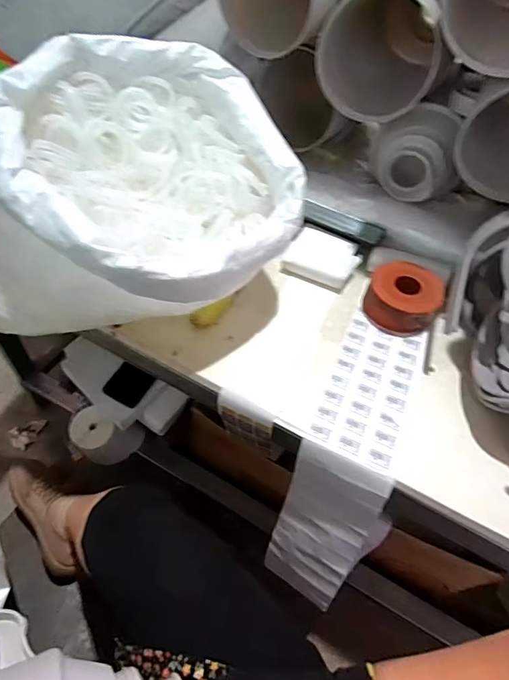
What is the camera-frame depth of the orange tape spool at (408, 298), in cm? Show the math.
Edge pixels: (362, 298), (445, 298)
True size across the line of sight ~ 11.7 cm
Size in pixels = 445 - 362 = 83 px
Focal length ~ 430 px
Depth = focal length * true size / size in pixels = 430 * 11.7 / 83 = 60.6 cm
